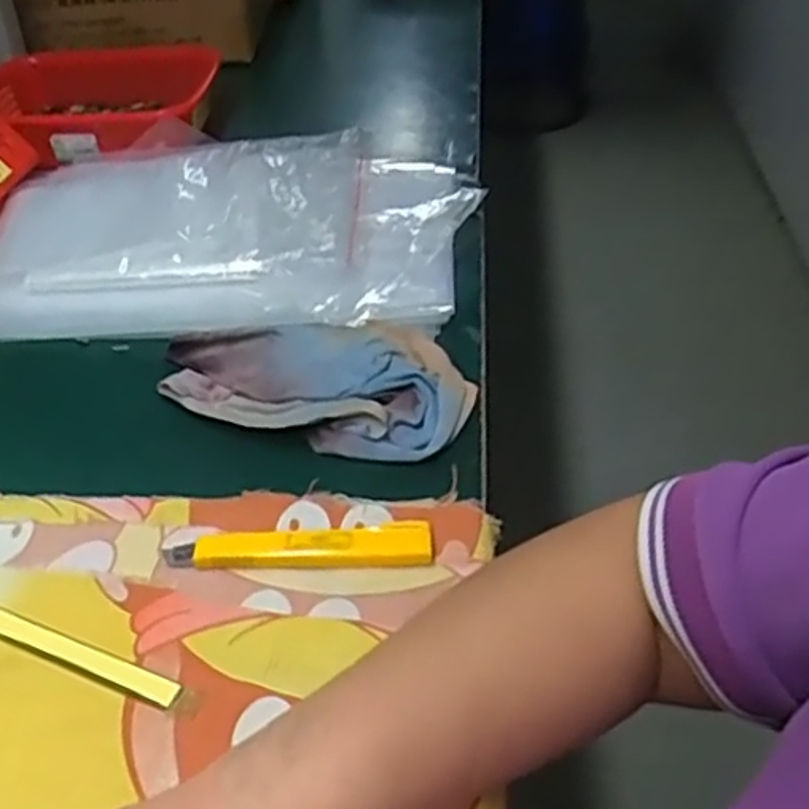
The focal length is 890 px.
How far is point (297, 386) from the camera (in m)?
0.498
